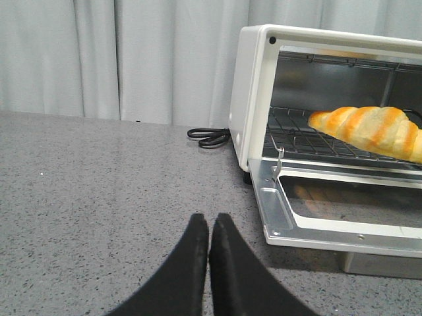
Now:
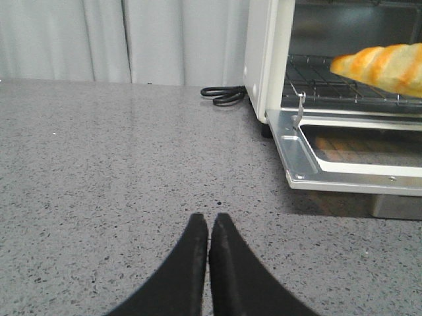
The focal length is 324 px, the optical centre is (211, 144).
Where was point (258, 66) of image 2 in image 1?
[242, 117]
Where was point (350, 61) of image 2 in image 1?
[326, 118]
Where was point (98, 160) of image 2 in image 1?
[83, 204]
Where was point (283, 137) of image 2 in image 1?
[262, 189]
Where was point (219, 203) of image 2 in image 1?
hidden
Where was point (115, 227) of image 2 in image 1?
[97, 279]
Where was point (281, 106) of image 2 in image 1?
[262, 155]
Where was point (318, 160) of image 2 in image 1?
[294, 215]
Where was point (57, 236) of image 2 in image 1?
[40, 287]
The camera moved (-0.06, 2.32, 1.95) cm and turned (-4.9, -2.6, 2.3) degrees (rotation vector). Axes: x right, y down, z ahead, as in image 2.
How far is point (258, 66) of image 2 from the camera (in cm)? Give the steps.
Match in image 1: (242, 117)
Lens distortion: small
With the camera's turn undone = (242, 117) rotated by (4.9, 2.6, -2.3) degrees = (256, 87)
Parallax in y = 87 − 66 = 21 px
Pixels from centre = 87 − 144 = -57 px
Depth = (focal length × move down − pixels from centre × move ahead) ÷ parallax = (324 × 2.32 − (-57) × 1.95) ÷ 21 = (751.68 − (-111.15)) ÷ 21 = 862.83 ÷ 21 = 41.1 cm
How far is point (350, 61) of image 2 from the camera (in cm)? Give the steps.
Match in image 1: (326, 118)
Lens distortion: small
With the camera's turn undone = (326, 118) rotated by (4.9, 2.6, -2.3) degrees = (343, 84)
Parallax in y = 84 − 61 = 23 px
Pixels from centre = 84 − 144 = -60 px
Depth = (focal length × move down − pixels from centre × move ahead) ÷ parallax = (324 × 2.32 − (-60) × 1.95) ÷ 23 = (751.68 − (-117)) ÷ 23 = 868.68 ÷ 23 = 37.8 cm
